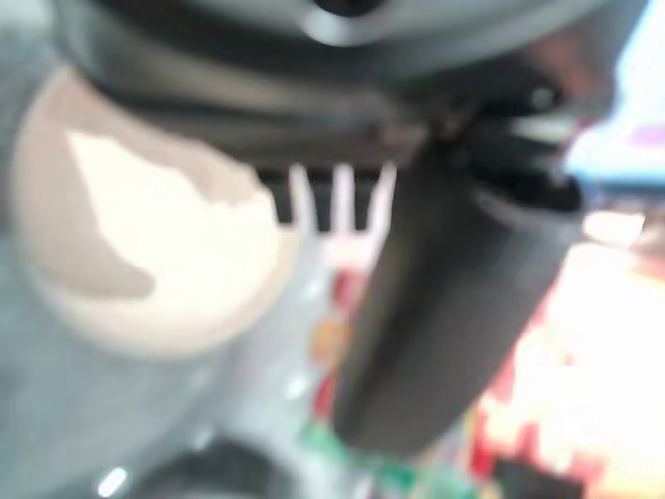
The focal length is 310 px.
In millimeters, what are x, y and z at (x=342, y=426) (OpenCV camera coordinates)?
(-2, 50, 95)

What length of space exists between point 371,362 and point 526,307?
3.7cm

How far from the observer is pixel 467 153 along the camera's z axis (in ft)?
0.178

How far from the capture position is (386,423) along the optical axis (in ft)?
0.291

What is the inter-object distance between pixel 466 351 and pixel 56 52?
0.667 ft

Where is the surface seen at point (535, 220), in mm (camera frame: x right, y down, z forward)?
(29, -6, 49)

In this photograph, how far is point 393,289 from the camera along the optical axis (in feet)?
0.217

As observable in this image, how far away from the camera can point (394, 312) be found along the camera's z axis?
67 millimetres

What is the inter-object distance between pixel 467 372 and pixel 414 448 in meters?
0.041

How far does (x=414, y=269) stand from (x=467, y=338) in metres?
0.018

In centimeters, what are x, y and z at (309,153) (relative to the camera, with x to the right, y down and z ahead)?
(-0.8, -2.3, 6.7)

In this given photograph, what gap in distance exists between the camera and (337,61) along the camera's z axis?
0.041 meters

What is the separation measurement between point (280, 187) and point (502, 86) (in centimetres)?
10.2

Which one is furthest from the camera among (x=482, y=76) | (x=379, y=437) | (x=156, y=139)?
(x=156, y=139)

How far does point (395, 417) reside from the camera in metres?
0.086

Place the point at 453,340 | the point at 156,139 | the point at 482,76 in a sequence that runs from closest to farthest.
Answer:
1. the point at 482,76
2. the point at 453,340
3. the point at 156,139

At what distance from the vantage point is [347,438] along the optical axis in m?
0.096

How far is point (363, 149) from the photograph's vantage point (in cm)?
6.3

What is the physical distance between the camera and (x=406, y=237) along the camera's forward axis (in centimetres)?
6.1

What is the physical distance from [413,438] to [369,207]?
0.098 m

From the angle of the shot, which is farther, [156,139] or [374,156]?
[156,139]

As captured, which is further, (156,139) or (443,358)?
(156,139)

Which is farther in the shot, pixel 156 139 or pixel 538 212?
pixel 156 139
